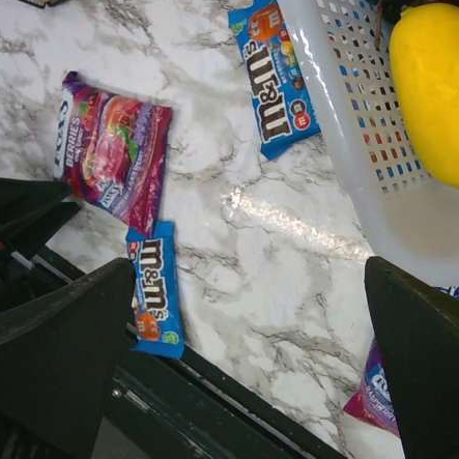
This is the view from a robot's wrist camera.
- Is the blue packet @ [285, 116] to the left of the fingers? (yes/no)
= no
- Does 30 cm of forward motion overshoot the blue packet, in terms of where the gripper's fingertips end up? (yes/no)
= yes
